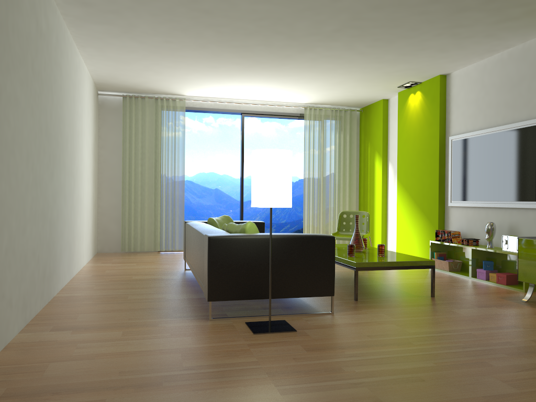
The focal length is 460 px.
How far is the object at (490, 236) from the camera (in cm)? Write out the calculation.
Edge pixels: (490, 221), (490, 248)
Real size ≈ 30.5 cm
Size in pixels = 248 − 221 = 27 px
Distance from the camera = focal length × real size ÷ size in pixels = 460 × 30.5 ÷ 27 = 519.6 cm
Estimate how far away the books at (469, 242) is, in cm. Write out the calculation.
Edge pixels: (461, 241), (479, 242)
Real size ≈ 21.7 cm
Size in pixels = √((479 − 461)² + (242 − 241)²) = 18 px
Distance from the camera = focal length × real size ÷ size in pixels = 460 × 21.7 ÷ 18 = 554.6 cm
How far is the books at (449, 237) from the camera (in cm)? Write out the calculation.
Edge pixels: (435, 235), (461, 238)
Real size ≈ 34.6 cm
Size in pixels = √((461 − 435)² + (238 − 235)²) = 26 px
Distance from the camera = focal length × real size ÷ size in pixels = 460 × 34.6 ÷ 26 = 612.2 cm
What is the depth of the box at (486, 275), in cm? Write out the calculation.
Edge pixels: (476, 270), (497, 272)
Real size ≈ 24.5 cm
Size in pixels = √((497 − 476)² + (272 − 270)²) = 21 px
Distance from the camera = focal length × real size ÷ size in pixels = 460 × 24.5 ÷ 21 = 536.7 cm
